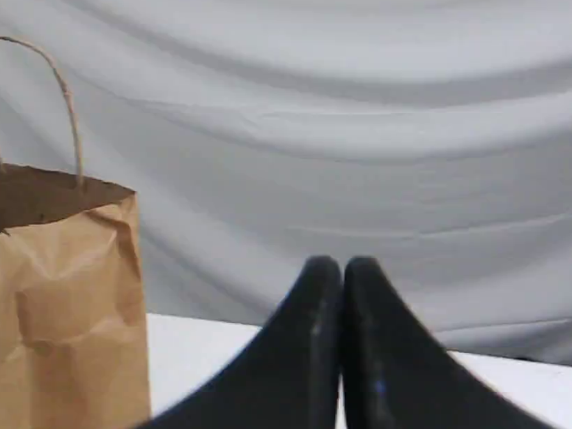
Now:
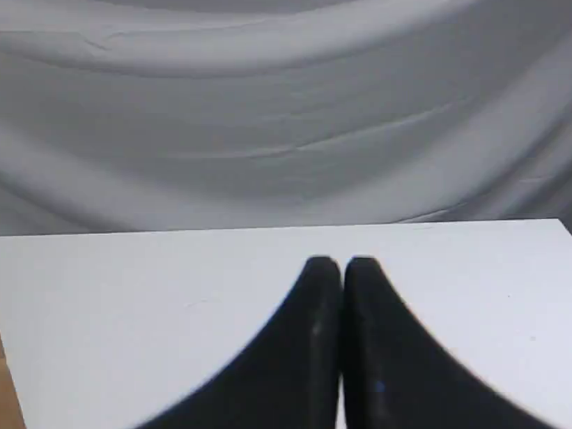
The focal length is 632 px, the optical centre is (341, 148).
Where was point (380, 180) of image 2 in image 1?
[503, 277]
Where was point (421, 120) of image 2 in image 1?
[553, 223]
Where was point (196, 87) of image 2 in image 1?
[332, 168]
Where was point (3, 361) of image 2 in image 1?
out of view
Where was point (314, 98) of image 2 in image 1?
[444, 190]
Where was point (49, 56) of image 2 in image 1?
[206, 128]
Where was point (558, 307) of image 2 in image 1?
out of view
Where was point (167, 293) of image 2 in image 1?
hidden
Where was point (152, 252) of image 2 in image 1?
hidden
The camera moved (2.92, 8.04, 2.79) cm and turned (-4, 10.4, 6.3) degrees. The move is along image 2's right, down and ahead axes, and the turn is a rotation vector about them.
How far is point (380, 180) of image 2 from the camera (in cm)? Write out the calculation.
In image 1: (503, 277)
Lens distortion: small
Corrected for the turn = (503, 277) rotated by (4, -10.4, -6.3) degrees = (394, 217)
Disparity in y = 217 - 180 = 37 px
Pixels from centre = 217 - 148 = 69 px
Depth = (focal length * move down - pixels from centre * move ahead) / disparity = (632 * 8.04 - 69 * 2.79) / 37 = (5081.28 - 192.51) / 37 = 4888.77 / 37 = 132.1 cm
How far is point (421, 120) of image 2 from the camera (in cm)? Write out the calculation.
In image 1: (553, 223)
Lens distortion: small
Corrected for the turn = (553, 223) rotated by (4, -10.4, -6.3) degrees = (435, 160)
Disparity in y = 160 - 120 = 40 px
Pixels from centre = 160 - 148 = 12 px
Depth = (focal length * move down - pixels from centre * move ahead) / disparity = (632 * 8.04 - 12 * 2.79) / 40 = (5081.28 - 33.48) / 40 = 5047.8 / 40 = 126.2 cm
